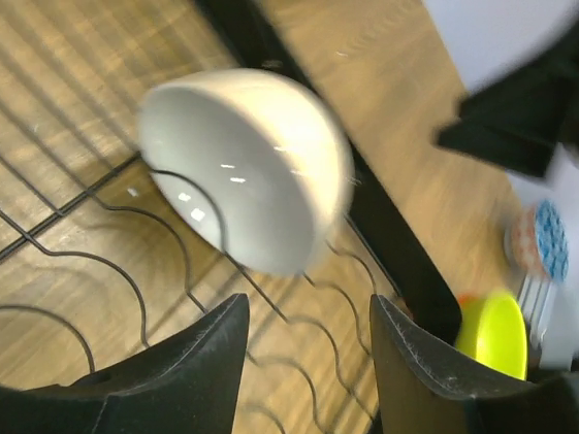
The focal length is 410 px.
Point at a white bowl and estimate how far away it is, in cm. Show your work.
Location: (246, 166)
Edge pixels: (149, 90), (337, 221)
Size in the image = √((337 − 149)² + (221 − 90)²) = 229 px
Real size ≈ 10.7 cm
Depth = focal length × real size ÷ size in the image = 410 × 10.7 ÷ 229 = 19.2 cm
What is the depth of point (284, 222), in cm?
20.0
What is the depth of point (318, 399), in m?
0.311
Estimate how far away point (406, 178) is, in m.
0.436
